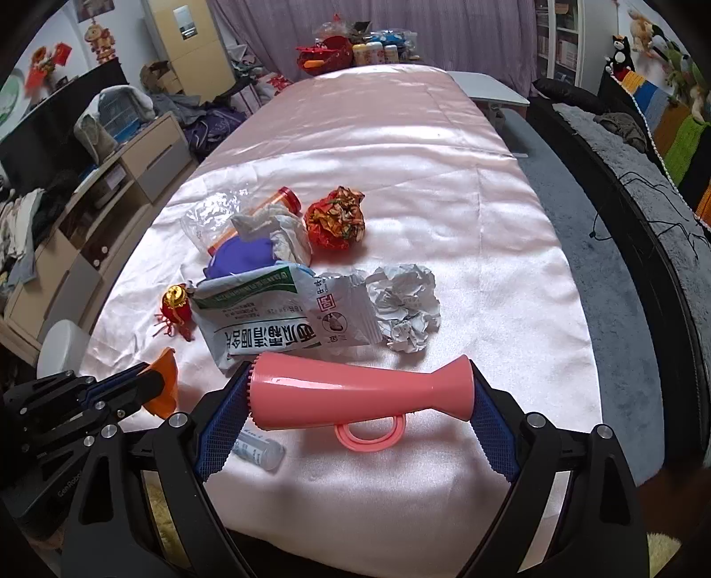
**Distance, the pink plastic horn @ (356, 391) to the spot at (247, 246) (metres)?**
0.148

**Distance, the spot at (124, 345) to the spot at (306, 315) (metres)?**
0.236

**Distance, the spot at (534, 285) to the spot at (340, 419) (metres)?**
0.165

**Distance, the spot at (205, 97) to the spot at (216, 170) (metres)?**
1.843

